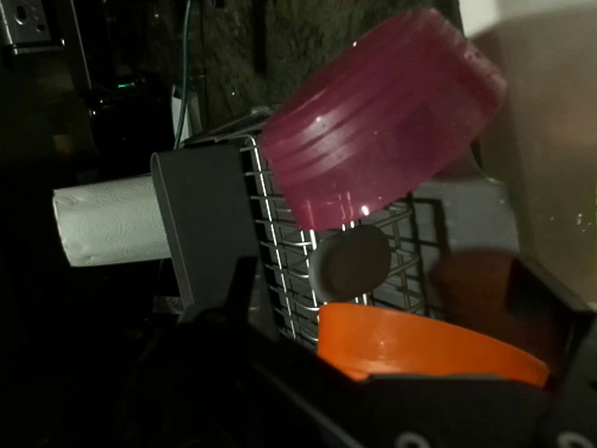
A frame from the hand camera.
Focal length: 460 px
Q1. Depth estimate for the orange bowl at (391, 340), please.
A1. About 21.1 cm

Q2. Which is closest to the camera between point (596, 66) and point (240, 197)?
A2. Point (596, 66)

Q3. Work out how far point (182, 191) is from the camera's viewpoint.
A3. About 54.8 cm

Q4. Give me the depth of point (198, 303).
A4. About 56.8 cm

